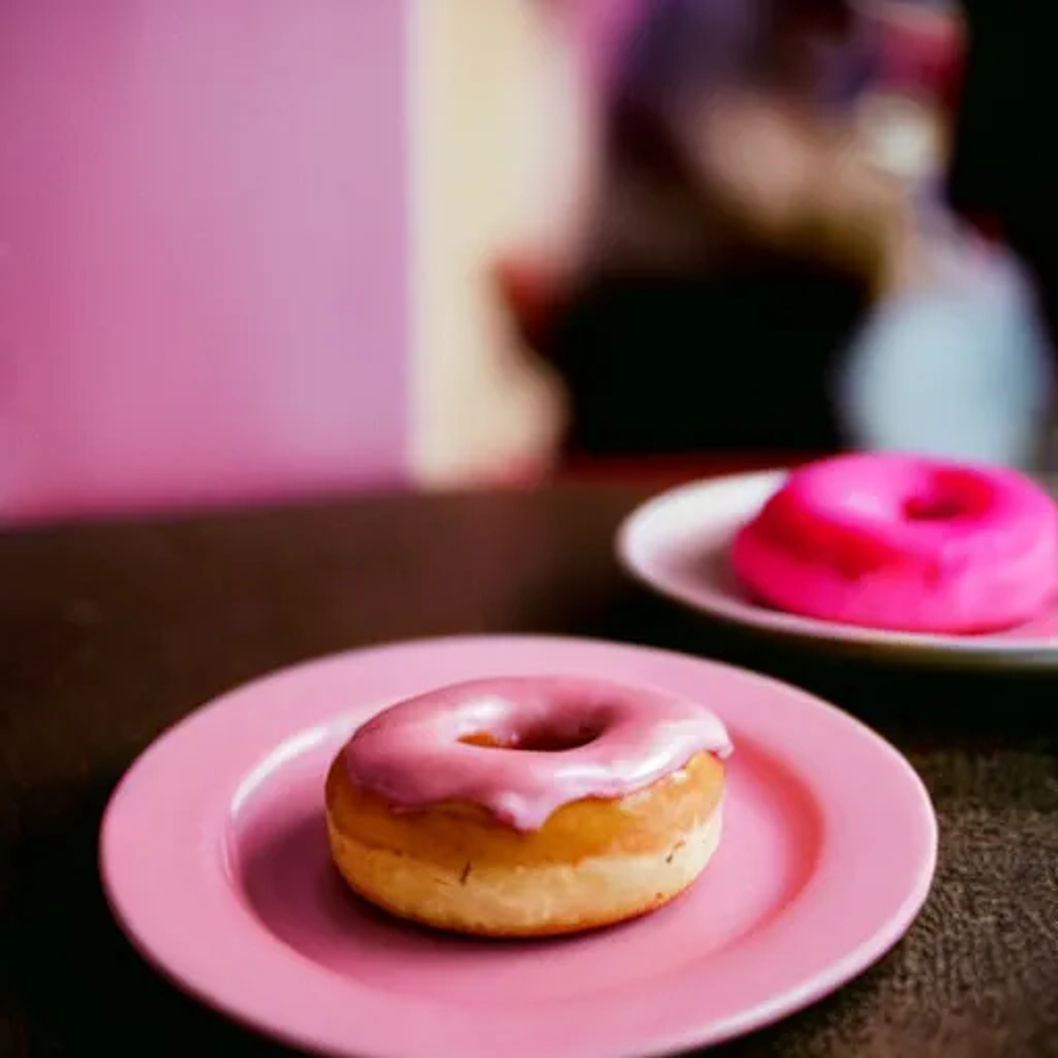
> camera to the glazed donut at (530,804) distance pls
Approximately 0.472 m
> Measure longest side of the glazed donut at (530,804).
Approximately 0.088 m
